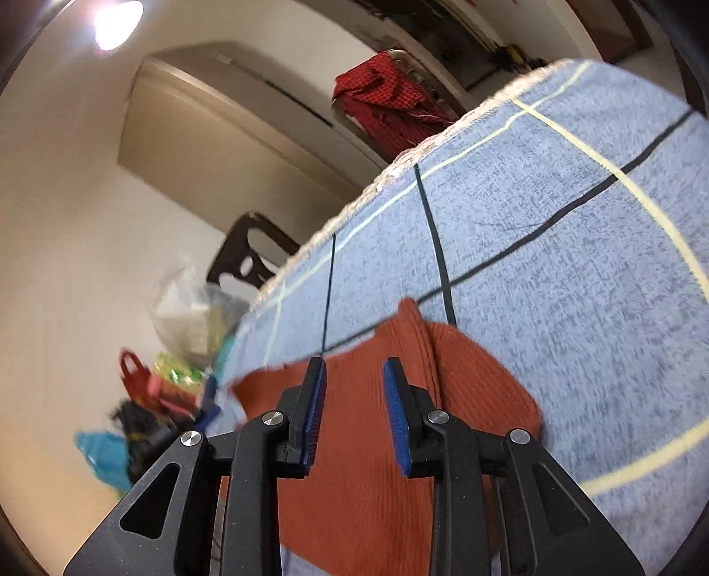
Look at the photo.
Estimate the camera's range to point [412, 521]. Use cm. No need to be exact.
11

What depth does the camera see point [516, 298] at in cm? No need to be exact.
15

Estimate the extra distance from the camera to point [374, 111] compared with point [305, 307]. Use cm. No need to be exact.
41

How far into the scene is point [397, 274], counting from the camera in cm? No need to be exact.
26

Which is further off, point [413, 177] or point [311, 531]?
point [413, 177]

